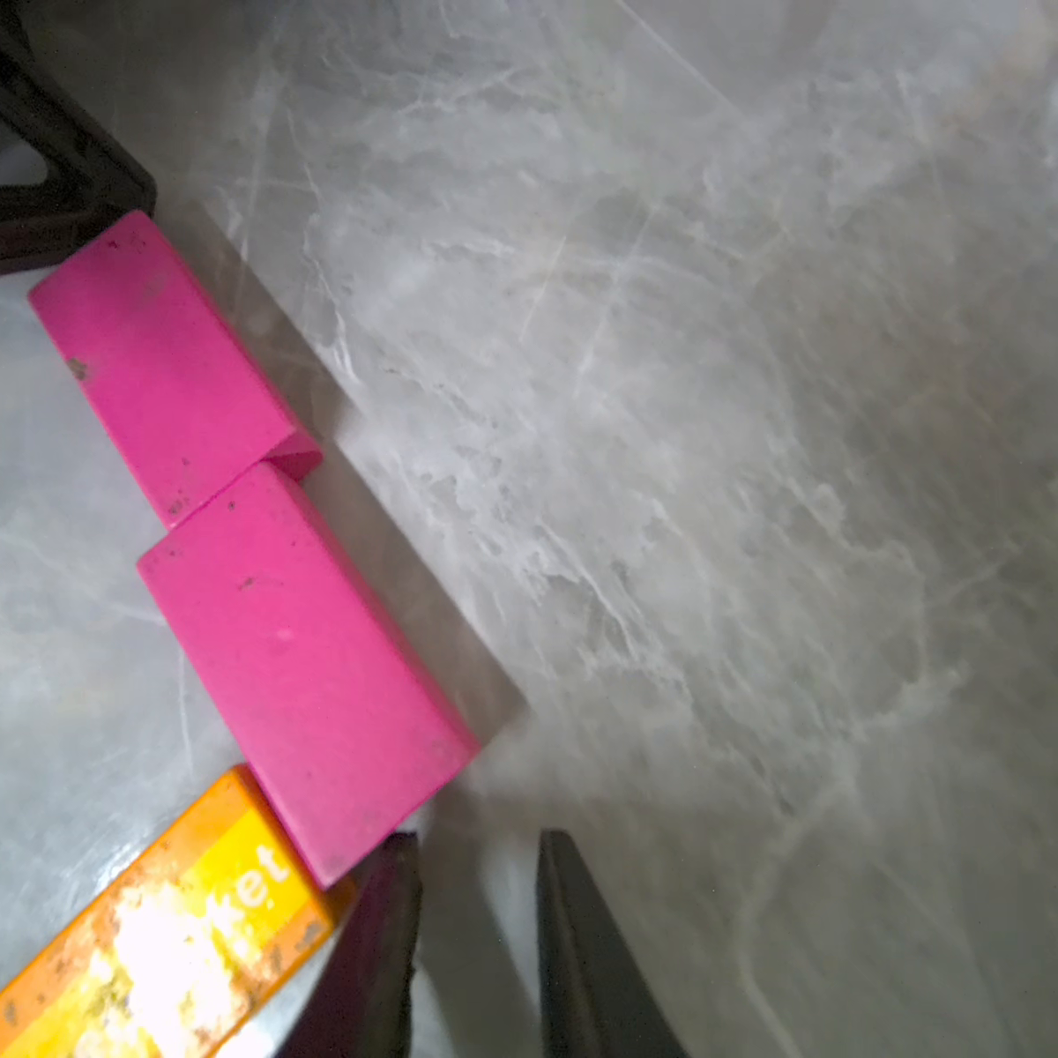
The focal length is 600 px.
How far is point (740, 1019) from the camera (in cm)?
9.1
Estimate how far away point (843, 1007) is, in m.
0.09
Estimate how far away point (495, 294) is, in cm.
12.4
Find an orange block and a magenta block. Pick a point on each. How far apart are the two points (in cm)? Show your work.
Orange block: at (213, 916), depth ≈ 8.9 cm
Magenta block: at (196, 416), depth ≈ 10.8 cm
Gap in the image plane ≈ 7.4 cm
Depth gap = 10.8 - 8.9 = 1.9 cm
Distance = √(gap in the image plane² + depth gap²) = √(7.4² + 1.9²) = 7.6 cm
